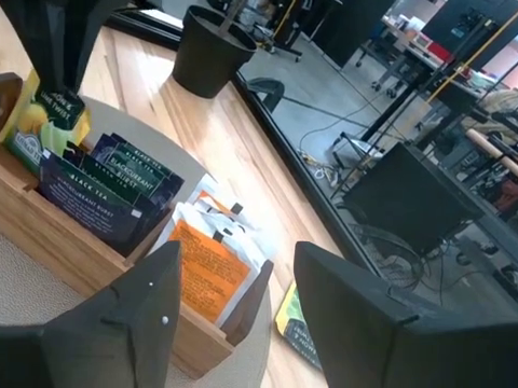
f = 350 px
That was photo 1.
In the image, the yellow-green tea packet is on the left.
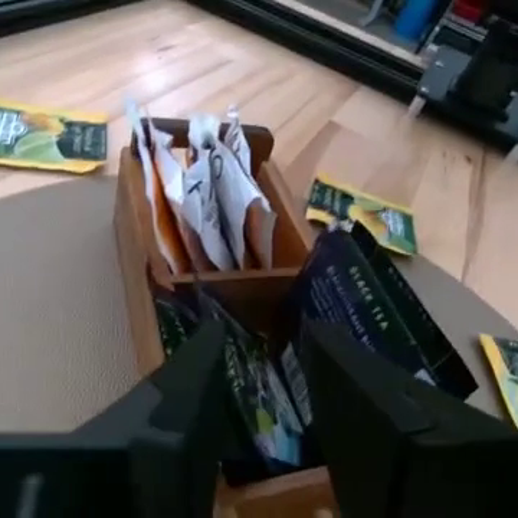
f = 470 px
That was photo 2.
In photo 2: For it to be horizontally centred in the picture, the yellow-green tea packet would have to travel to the left.
